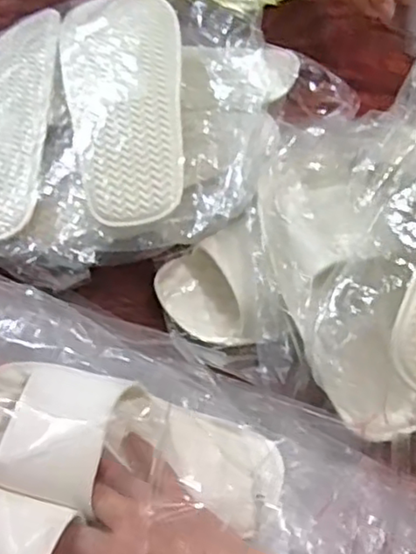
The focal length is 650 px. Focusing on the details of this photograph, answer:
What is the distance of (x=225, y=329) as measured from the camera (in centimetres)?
51.4

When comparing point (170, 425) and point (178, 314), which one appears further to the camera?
point (178, 314)

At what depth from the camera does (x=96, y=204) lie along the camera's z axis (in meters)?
0.51

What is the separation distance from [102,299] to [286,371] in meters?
0.17

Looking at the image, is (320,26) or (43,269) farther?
(320,26)

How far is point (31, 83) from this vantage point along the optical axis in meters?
0.57

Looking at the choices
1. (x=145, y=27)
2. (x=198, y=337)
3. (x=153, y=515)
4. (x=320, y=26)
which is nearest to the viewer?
(x=153, y=515)

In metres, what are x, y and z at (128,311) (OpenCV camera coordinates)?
(-0.066, 0.030, 0.531)

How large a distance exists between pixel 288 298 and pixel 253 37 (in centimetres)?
22.8

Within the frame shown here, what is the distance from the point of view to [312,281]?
0.46 m

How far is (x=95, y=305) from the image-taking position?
0.55 m

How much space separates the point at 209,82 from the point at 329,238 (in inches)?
7.47

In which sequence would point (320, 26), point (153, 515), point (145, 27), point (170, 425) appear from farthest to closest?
point (320, 26), point (145, 27), point (170, 425), point (153, 515)

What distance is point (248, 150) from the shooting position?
0.50 metres

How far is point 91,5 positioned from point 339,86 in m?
0.23

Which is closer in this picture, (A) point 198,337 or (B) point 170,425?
(B) point 170,425

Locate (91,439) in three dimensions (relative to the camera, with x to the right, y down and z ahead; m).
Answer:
(-0.074, 0.104, 0.403)

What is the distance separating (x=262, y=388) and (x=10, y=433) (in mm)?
181

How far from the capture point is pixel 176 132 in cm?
51.9

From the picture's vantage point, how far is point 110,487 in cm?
40.4

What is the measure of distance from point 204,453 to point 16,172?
0.27 metres

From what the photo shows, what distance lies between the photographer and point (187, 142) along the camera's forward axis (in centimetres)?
53.7

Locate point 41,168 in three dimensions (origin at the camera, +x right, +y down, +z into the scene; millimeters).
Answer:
(-131, -83, 522)
